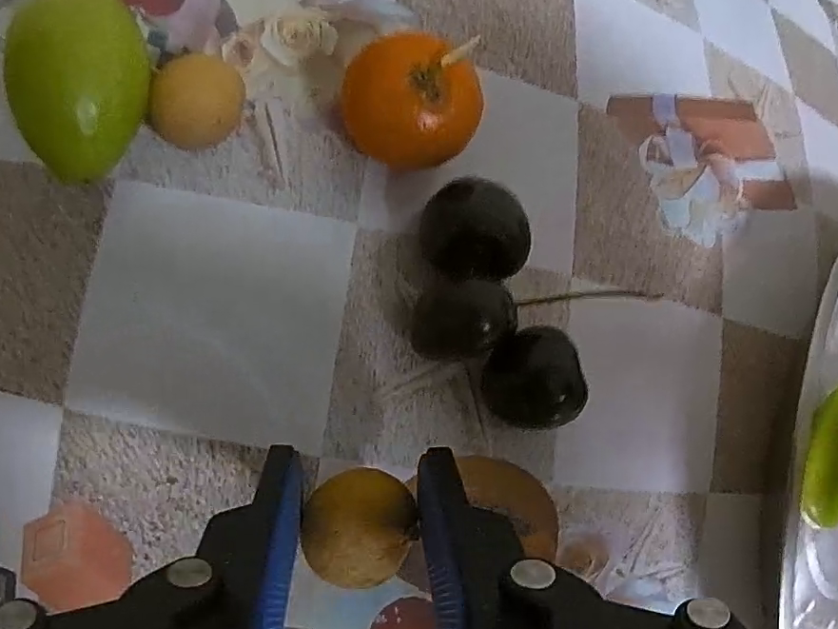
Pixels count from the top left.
Operator: Loading items starting from the right side of the image, is the orange at [414, 104] loaded after or before the green fruit at [75, 52]?
Robot: Before.
Operator: If a robot told to pick up whichever of the orange at [414, 104] or the green fruit at [75, 52] is on the left grabbed the wrong one, which did it grab?
Robot: The orange.
